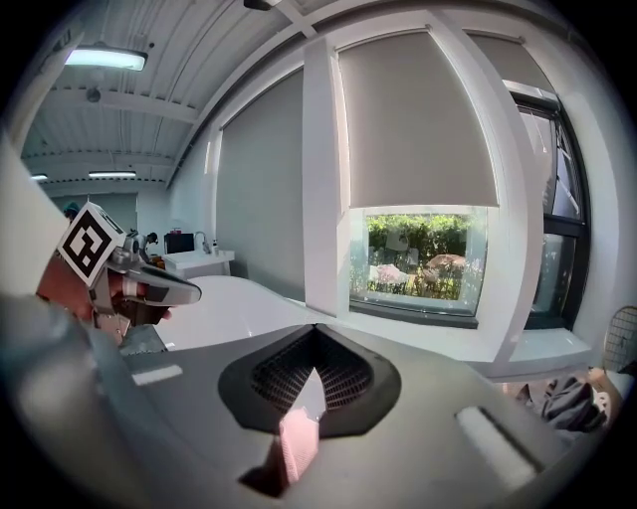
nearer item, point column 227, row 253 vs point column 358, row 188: point column 358, row 188
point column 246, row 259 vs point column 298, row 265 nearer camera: point column 298, row 265
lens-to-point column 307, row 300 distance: 836 millimetres
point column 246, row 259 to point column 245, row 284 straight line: 425 millimetres
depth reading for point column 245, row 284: 1013 millimetres
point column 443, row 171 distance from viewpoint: 528 millimetres
